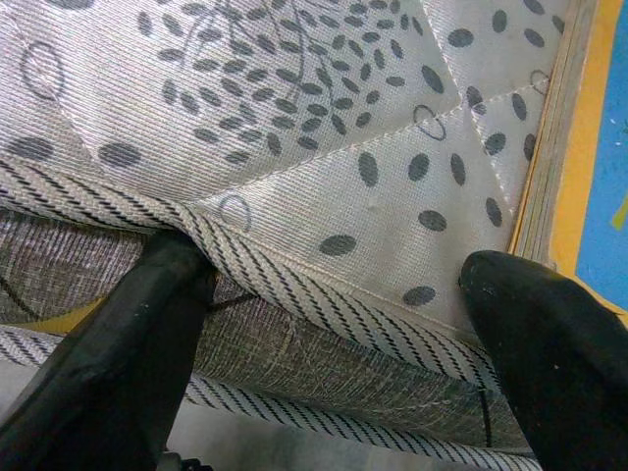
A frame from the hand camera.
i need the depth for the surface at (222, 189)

88 millimetres

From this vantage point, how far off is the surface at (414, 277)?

102 millimetres

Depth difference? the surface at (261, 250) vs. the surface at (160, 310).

22 millimetres

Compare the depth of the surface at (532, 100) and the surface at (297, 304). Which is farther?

the surface at (532, 100)

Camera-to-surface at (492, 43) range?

126 millimetres

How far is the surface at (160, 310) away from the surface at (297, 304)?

30 millimetres

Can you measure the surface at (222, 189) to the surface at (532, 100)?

107 millimetres

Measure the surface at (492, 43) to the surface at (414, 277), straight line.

81 millimetres

